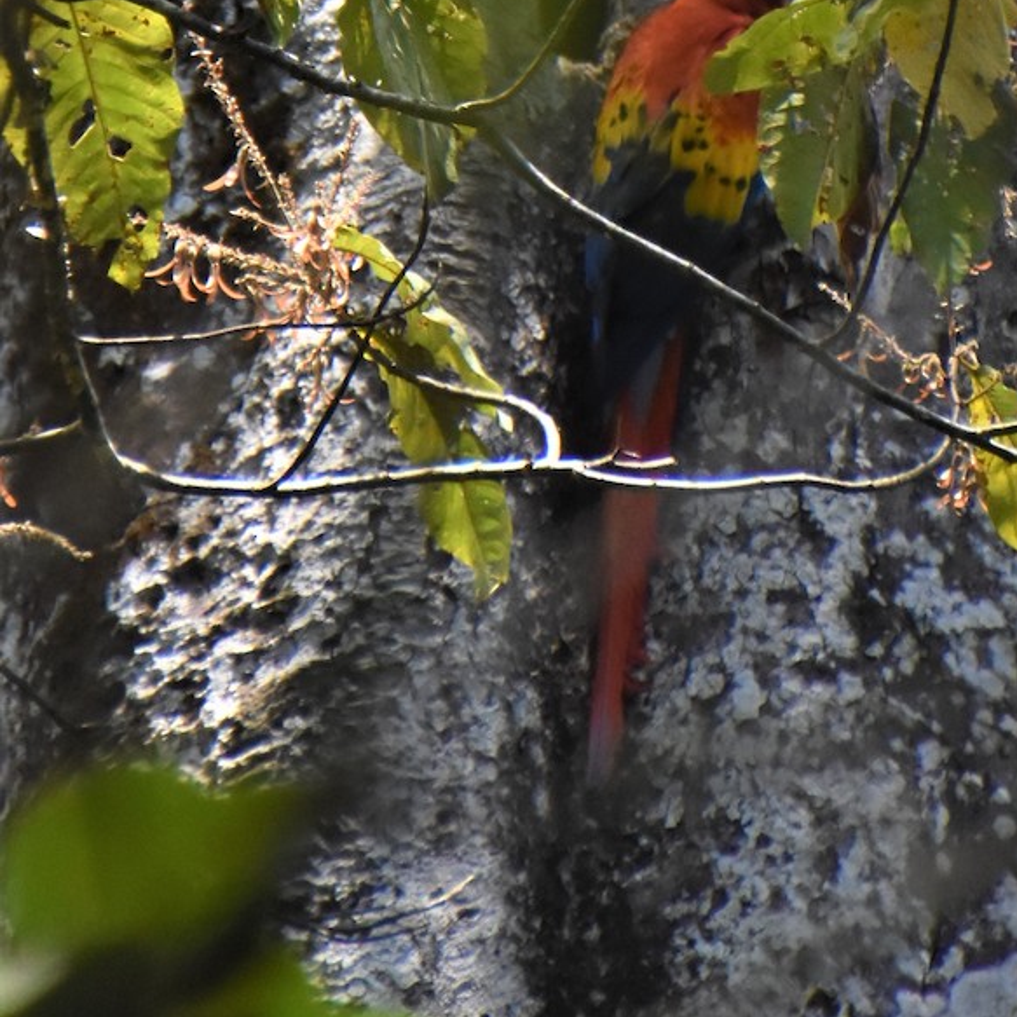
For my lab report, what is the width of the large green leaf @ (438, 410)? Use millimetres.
Roughly 101 mm.
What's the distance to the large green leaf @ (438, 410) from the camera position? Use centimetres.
Roughly 317.0 cm.
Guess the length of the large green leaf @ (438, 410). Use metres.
Roughly 0.341 m.
